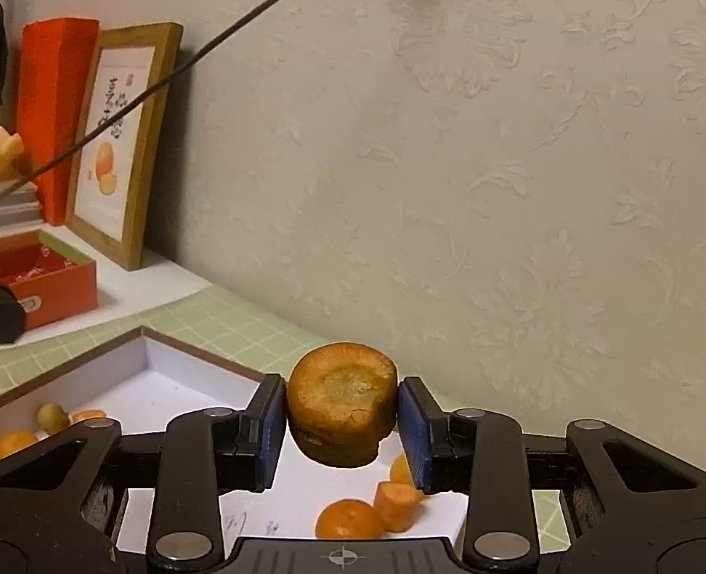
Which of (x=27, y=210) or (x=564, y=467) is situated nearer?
(x=564, y=467)

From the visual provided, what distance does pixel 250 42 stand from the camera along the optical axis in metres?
0.613

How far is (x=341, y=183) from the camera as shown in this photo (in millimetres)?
573

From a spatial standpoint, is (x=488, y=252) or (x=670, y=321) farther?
(x=488, y=252)

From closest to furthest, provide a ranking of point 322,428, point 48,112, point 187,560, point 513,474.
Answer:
point 187,560 < point 513,474 < point 322,428 < point 48,112

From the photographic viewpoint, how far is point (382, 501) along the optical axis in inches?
13.79

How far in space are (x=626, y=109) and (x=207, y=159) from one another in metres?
0.529

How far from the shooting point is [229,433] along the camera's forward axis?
101mm

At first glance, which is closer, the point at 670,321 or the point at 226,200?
the point at 670,321

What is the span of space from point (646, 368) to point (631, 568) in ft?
1.397

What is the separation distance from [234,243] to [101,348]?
291mm

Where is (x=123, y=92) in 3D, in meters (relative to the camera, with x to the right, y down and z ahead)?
(-0.343, -0.286, 0.721)

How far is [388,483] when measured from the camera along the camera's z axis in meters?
0.359

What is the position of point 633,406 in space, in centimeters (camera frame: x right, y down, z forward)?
(24.7, 10.8, 42.8)

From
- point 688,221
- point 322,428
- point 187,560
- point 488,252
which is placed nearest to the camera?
point 187,560

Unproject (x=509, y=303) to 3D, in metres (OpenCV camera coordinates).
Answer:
(0.144, 0.016, 0.486)

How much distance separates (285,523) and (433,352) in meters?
0.258

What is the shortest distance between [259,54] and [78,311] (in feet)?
1.232

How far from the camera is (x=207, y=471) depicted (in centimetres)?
7.8

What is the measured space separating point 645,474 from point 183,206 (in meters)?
0.758

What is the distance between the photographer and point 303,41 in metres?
0.562

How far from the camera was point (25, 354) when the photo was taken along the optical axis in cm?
48.3

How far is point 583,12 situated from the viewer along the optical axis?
37.7cm
